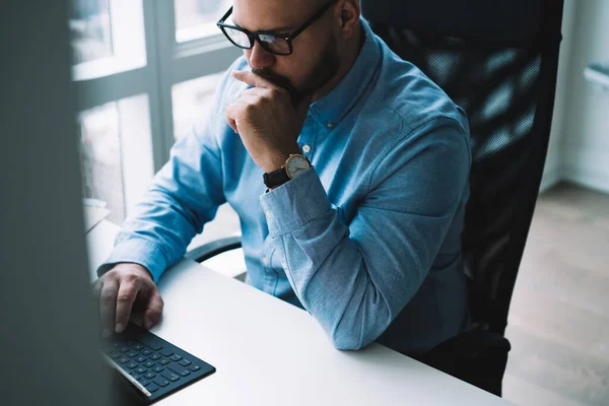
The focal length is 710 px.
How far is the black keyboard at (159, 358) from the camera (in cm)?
103.6
